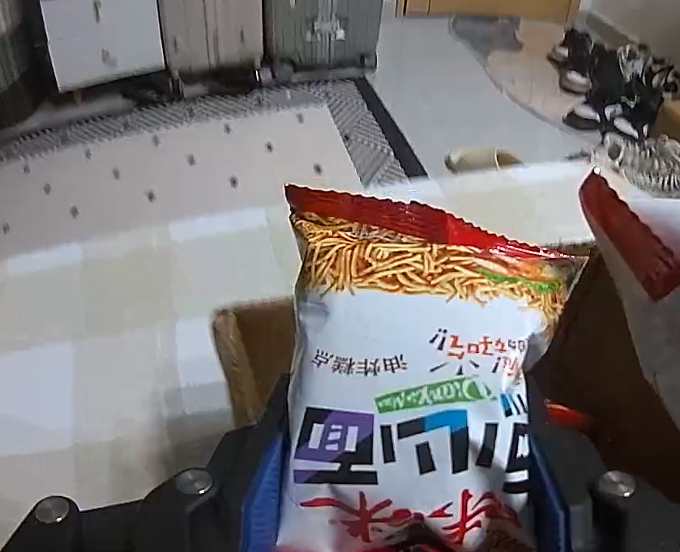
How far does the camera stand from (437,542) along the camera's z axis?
84mm

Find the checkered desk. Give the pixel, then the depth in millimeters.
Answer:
(40, 334), 365 millimeters

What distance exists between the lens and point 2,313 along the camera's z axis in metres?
0.376

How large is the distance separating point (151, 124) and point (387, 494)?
1.589 meters

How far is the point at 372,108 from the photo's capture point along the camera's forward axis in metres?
1.514

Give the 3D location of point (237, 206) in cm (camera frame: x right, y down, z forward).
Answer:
(-25.7, -16.8, 121.3)

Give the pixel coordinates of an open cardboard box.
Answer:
[251, 350]

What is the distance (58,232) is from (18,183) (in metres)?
0.333

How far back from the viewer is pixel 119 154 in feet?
4.473

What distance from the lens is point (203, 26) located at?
53.83 inches

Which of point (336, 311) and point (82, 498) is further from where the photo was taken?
point (82, 498)

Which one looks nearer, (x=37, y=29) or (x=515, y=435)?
(x=515, y=435)

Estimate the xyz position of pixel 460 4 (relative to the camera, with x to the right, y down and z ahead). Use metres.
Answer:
(0.556, -1.354, 2.170)

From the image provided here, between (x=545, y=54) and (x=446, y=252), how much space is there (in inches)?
87.54

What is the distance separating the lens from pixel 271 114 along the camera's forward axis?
1482mm

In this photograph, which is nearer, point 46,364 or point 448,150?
point 46,364

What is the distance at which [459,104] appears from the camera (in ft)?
5.110

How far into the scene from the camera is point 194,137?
1.406m

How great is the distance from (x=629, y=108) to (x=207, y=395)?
1796mm
